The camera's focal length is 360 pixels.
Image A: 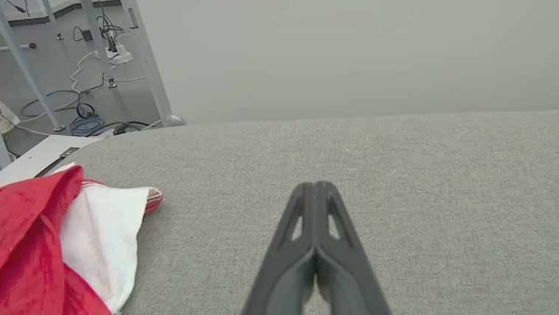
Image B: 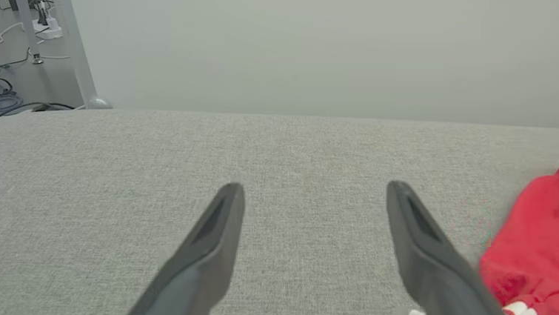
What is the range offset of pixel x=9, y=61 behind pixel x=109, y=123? around 105.1 centimetres
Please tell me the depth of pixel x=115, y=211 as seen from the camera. around 26.4 centimetres
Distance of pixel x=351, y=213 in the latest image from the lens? around 26.4 centimetres
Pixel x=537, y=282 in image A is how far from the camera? around 22.9 centimetres
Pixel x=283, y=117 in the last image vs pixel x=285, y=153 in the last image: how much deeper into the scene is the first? around 8.1 centimetres
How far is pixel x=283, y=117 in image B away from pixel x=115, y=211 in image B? around 21.0 centimetres
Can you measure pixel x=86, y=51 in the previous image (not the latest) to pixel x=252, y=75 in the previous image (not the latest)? around 175.0 centimetres
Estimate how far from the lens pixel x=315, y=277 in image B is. around 21.8 centimetres
